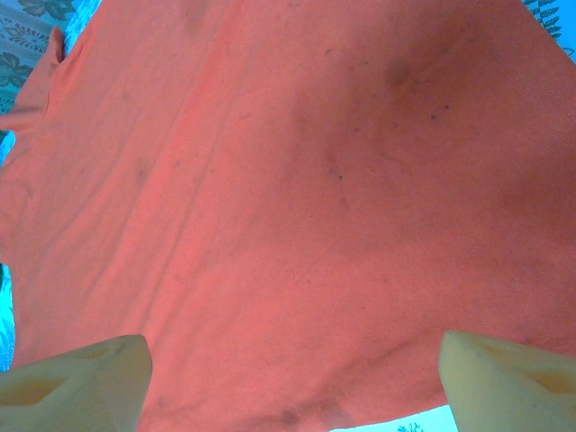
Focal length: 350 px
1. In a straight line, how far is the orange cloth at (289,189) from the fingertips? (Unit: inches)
My estimate: 5.2 in.
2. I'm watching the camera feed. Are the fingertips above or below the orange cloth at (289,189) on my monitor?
In the picture, the fingertips are below the orange cloth at (289,189).
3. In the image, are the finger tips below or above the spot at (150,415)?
The finger tips appear above the spot at (150,415) in the image.
